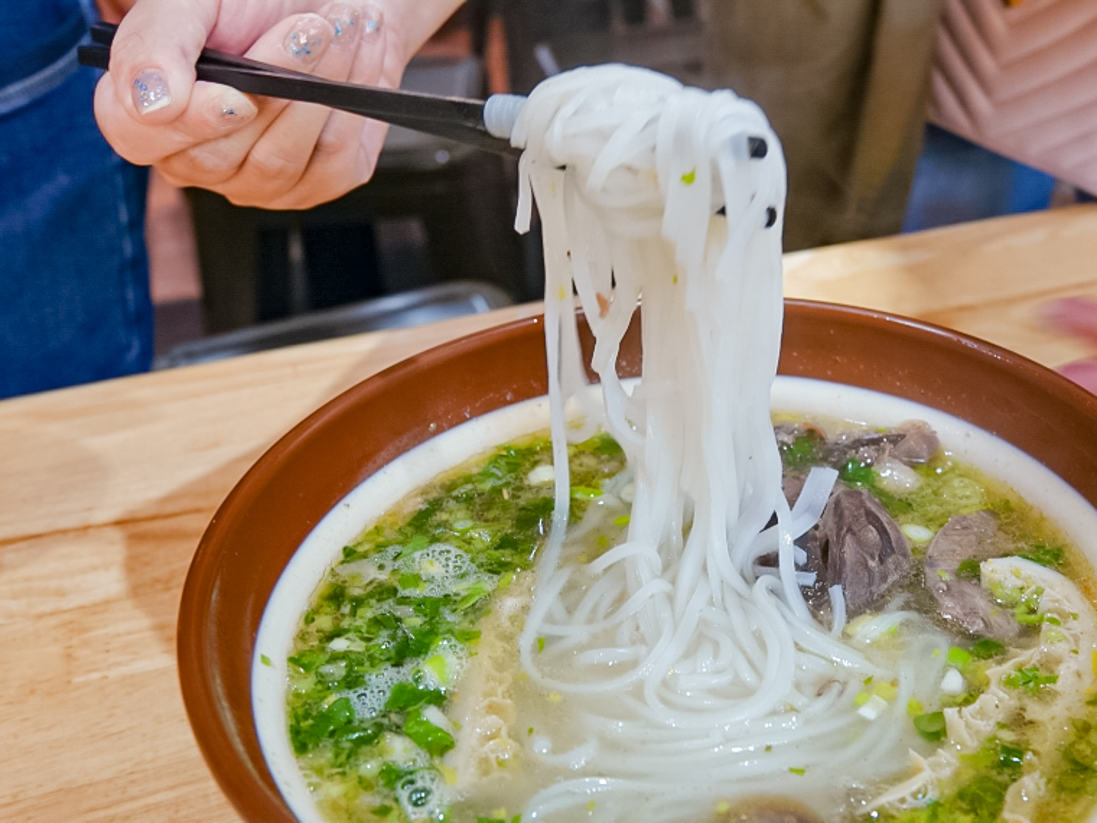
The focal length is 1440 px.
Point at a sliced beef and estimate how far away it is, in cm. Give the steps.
Location: (960, 588)
Opposite edges: (956, 516), (982, 636)
Size in the image = sqrt((982 - 956)^2 + (636 - 516)^2) = 123 px
True size ≈ 2.8 cm
Distance = focal length * true size / size in the image = 1440 * 2.8 / 123 = 32.8 cm
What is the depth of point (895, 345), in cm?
35.2
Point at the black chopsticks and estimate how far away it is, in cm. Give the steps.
Location: (329, 94)
Opposite edges: (81, 46), (516, 149)
Size in the image = sqrt((516 - 81)^2 + (149 - 46)^2) = 447 px
True size ≈ 9.6 cm
Distance = focal length * true size / size in the image = 1440 * 9.6 / 447 = 30.9 cm
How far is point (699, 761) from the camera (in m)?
0.304
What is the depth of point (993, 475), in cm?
34.6
